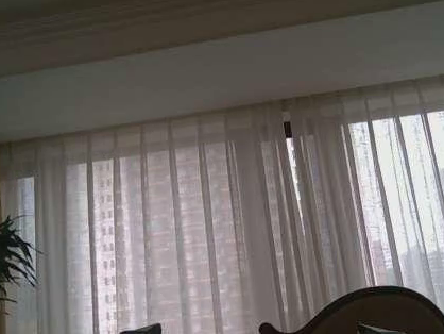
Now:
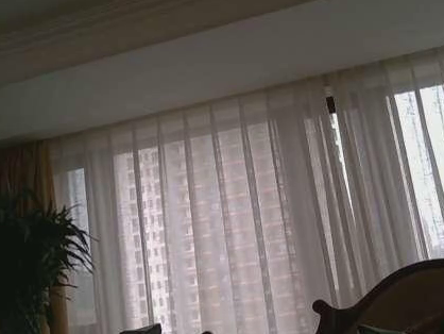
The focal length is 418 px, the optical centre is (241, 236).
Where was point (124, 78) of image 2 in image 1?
[80, 88]
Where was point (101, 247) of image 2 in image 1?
[48, 260]
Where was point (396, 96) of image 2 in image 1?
[350, 125]
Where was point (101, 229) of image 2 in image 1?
[49, 241]
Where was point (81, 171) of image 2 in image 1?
[30, 180]
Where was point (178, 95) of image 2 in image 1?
[136, 109]
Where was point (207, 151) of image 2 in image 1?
[163, 167]
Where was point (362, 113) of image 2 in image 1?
[317, 139]
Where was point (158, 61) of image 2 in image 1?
[116, 74]
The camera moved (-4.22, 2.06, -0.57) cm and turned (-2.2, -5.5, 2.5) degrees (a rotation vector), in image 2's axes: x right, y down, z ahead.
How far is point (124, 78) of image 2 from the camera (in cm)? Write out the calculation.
Match in image 1: (80, 88)
Lens distortion: small
Without the rotation = (80, 88) rotated by (2.2, 5.5, -2.5) degrees = (116, 81)
Parallax in x = 116 − 124 = -8 px, too small to triangulate
Depth ≈ 213.6 cm
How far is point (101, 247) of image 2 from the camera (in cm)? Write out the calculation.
Match in image 1: (48, 260)
Lens distortion: small
Without the rotation = (48, 260) rotated by (2.2, 5.5, -2.5) degrees = (96, 251)
Parallax in x = 96 − 101 = -5 px, too small to triangulate
Depth ≈ 275.3 cm
